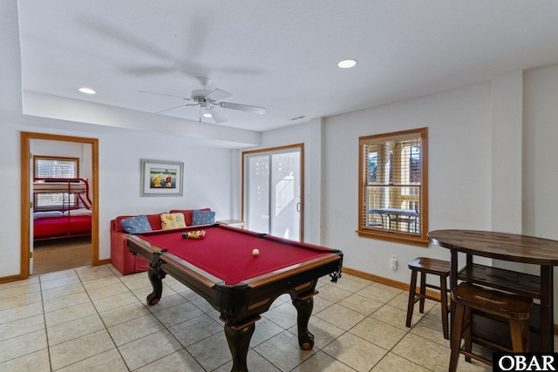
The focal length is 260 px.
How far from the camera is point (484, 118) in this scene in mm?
2918

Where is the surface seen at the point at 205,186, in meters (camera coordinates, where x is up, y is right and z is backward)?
(-0.02, -1.70, -6.10)

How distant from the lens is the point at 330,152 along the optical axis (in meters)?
4.42

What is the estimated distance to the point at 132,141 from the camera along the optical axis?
4.96 m

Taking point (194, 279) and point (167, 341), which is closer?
point (194, 279)

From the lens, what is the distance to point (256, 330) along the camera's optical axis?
2578 mm

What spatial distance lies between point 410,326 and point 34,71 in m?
4.54

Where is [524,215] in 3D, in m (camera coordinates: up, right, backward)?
(-0.30, 2.48, -2.67)

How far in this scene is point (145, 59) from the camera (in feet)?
7.92

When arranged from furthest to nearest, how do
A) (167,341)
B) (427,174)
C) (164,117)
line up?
(164,117) → (427,174) → (167,341)

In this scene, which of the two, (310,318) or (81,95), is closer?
(310,318)

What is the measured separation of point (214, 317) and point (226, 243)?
0.81 meters

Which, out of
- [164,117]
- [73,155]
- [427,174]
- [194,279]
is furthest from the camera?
[73,155]

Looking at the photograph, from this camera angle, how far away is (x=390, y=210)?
3.74 meters

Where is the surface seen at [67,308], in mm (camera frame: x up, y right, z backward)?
(-1391, -2392, -2990)

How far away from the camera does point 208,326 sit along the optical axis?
2.65 m

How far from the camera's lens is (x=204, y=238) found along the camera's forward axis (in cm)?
308

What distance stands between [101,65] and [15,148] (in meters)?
2.57

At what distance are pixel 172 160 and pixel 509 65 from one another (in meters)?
5.40

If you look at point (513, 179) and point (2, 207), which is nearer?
point (513, 179)

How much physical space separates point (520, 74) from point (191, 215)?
5.37m

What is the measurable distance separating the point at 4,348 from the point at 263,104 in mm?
3667

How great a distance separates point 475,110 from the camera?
2979 mm
